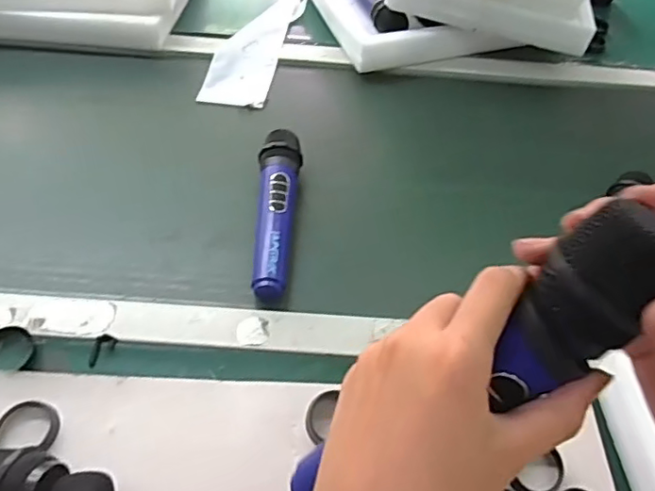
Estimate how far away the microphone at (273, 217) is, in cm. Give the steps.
Edge pixels: (282, 128), (272, 307)
True size parallel to the image plane ≈ 18.4 cm
Size in the image = √((282 − 272)² + (307 − 128)²) = 179 px
Focal length ≈ 570 px
Distance from the camera = focal length × true size / size in the image = 570 × 18.4 / 179 = 58.6 cm
